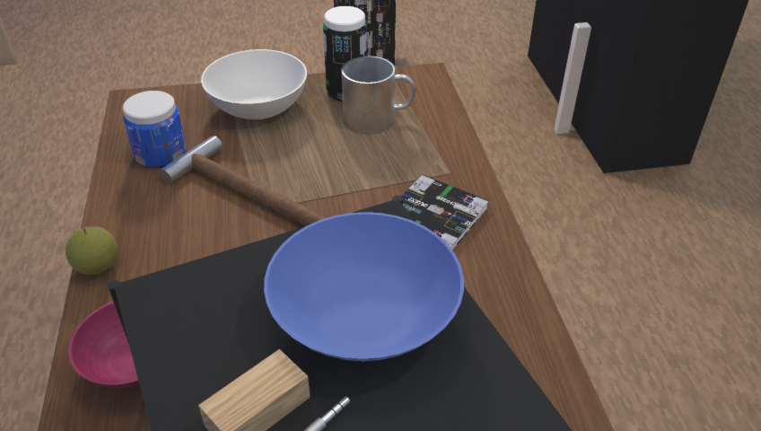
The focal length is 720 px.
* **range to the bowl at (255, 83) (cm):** 132.1
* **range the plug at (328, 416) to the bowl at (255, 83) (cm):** 86.8
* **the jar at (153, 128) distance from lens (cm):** 110.1
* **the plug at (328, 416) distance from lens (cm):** 57.6
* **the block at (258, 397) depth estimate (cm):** 56.4
